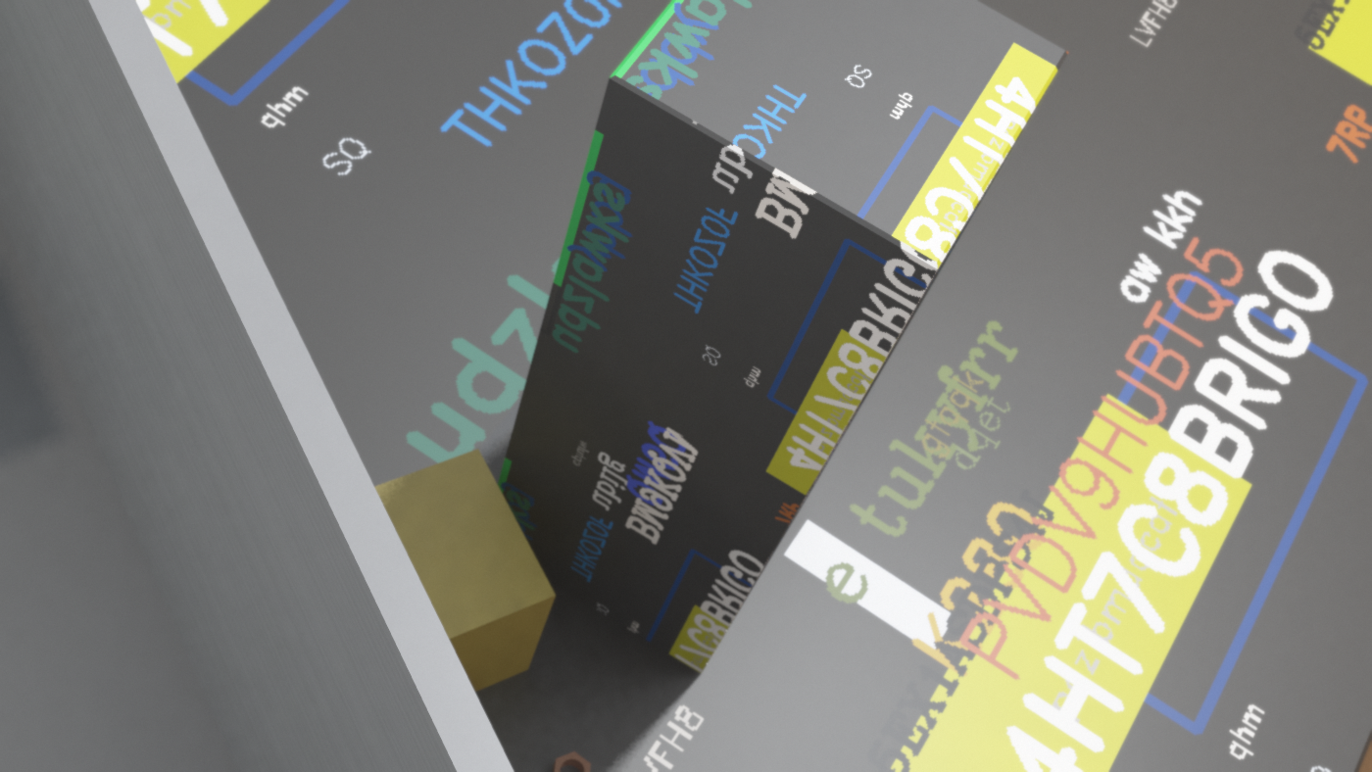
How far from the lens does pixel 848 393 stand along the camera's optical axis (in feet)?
1.315

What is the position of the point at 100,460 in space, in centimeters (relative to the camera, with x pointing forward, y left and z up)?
(52.4, 16.4, -2.1)

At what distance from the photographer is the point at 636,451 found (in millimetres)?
461

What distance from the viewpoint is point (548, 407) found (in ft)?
1.532

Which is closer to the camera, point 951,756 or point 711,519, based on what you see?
point 711,519

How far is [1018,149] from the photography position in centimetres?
66.1

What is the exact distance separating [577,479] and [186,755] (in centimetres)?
12.5

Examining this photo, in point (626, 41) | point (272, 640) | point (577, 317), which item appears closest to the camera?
point (272, 640)

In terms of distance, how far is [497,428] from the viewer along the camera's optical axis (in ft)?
1.836

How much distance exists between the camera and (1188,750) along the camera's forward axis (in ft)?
1.818

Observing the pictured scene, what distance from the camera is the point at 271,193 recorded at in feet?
1.919

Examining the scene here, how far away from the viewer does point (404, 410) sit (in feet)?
1.825

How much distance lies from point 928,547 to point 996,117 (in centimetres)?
21.7

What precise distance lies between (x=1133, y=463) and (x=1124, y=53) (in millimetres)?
178

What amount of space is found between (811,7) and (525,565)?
0.172 m

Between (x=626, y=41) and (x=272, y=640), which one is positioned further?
(x=626, y=41)

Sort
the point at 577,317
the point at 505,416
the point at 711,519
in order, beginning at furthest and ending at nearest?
1. the point at 505,416
2. the point at 711,519
3. the point at 577,317

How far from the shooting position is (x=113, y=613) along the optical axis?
50.2 centimetres

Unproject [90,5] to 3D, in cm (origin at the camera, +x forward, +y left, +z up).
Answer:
(33.4, 10.6, 6.8)

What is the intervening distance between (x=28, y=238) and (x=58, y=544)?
84 mm

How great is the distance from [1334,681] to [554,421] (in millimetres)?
270

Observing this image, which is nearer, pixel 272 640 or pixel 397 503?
pixel 272 640

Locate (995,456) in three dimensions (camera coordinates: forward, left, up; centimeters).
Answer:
(59.3, -9.8, -2.2)
